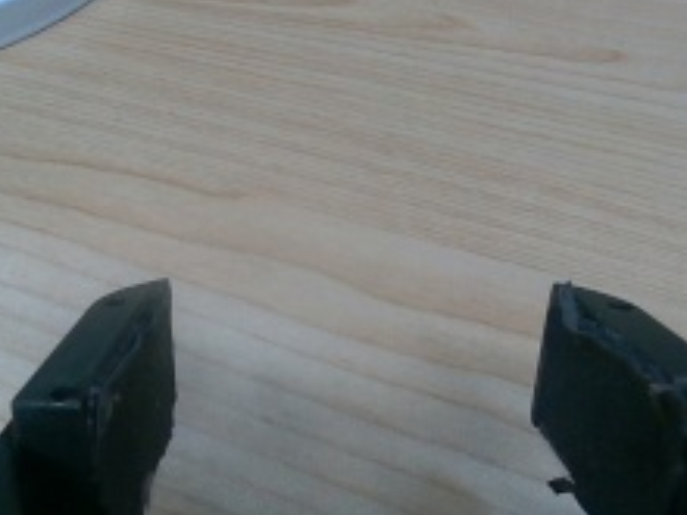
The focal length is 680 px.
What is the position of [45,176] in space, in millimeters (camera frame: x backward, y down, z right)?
(-158, -19, -71)

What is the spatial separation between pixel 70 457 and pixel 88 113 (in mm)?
130

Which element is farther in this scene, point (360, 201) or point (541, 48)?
point (541, 48)

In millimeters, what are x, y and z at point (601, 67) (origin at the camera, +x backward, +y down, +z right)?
(-211, -56, 76)

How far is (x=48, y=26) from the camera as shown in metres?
0.198

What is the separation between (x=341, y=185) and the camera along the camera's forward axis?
166 mm

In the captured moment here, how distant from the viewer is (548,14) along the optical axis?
0.228m

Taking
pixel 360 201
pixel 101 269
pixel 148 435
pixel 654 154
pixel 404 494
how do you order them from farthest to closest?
1. pixel 654 154
2. pixel 360 201
3. pixel 101 269
4. pixel 404 494
5. pixel 148 435

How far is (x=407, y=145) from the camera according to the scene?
0.588ft

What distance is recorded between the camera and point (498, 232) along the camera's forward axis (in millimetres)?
162

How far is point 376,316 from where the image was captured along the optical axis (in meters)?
0.142

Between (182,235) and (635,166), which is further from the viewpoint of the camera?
(635,166)

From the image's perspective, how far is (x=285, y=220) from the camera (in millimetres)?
157

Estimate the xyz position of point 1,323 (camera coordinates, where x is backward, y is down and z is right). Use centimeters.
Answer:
(-13.0, 1.3, -6.9)

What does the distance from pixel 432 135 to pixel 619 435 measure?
4.60 inches

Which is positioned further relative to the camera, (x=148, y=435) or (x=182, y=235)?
(x=182, y=235)

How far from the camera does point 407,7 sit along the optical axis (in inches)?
8.79

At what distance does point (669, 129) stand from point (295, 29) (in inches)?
4.32

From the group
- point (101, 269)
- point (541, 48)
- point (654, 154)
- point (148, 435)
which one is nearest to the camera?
point (148, 435)

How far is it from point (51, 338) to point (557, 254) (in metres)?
0.111

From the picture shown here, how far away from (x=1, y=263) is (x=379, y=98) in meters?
0.107

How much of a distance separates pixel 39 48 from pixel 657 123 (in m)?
0.174

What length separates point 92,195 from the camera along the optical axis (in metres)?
0.156
